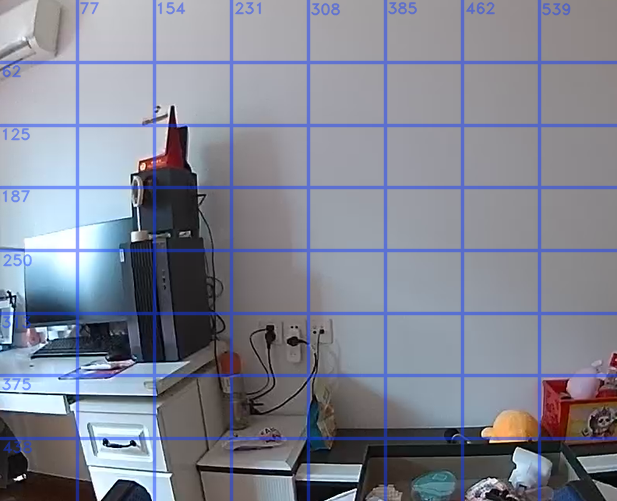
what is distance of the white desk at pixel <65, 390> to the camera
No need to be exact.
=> 1.2 m
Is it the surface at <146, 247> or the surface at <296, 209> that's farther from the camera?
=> the surface at <296, 209>
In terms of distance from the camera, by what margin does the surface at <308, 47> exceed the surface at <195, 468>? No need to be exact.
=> 0.4 m
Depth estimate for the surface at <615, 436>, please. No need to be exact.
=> 1.2 m
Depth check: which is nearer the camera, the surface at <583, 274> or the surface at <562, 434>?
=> the surface at <562, 434>
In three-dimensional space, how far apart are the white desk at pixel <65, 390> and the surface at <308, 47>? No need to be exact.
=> 1.4 m
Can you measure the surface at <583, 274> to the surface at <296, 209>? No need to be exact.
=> 1.0 m
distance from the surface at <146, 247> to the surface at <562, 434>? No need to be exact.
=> 1.4 m
